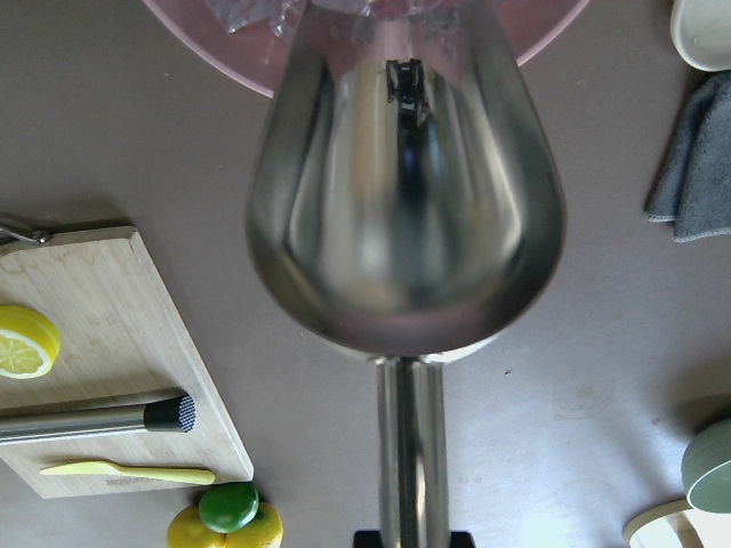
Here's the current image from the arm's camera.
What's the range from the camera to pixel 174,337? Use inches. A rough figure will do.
17 inches
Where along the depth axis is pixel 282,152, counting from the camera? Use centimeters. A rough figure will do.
15 centimeters
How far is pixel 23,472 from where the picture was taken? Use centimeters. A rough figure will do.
54 centimeters
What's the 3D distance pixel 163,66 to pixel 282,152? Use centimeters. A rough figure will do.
19 centimeters
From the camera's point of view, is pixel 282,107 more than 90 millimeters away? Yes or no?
yes
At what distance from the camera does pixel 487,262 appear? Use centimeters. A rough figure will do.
14 centimeters
